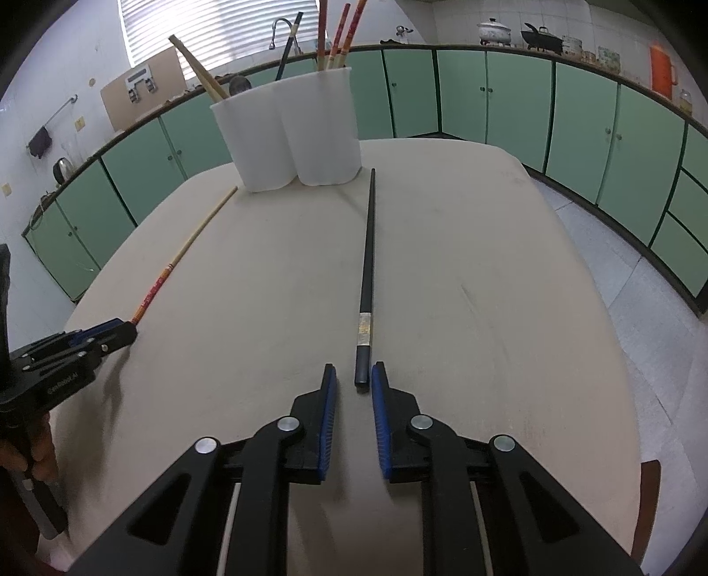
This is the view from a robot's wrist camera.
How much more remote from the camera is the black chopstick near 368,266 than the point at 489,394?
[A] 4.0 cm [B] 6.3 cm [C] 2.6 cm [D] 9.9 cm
[B] 6.3 cm
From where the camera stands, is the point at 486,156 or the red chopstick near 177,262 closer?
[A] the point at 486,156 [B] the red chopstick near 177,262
[B] the red chopstick near 177,262
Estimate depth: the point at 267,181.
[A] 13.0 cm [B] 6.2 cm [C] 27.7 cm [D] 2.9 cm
[C] 27.7 cm
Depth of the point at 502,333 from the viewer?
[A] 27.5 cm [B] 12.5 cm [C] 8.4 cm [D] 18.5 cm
[B] 12.5 cm
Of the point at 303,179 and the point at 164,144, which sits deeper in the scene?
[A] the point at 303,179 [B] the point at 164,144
[B] the point at 164,144
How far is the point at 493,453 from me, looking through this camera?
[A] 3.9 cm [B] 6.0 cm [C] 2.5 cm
[B] 6.0 cm
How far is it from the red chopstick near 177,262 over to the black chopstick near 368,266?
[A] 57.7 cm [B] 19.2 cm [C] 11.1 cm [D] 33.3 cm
[B] 19.2 cm
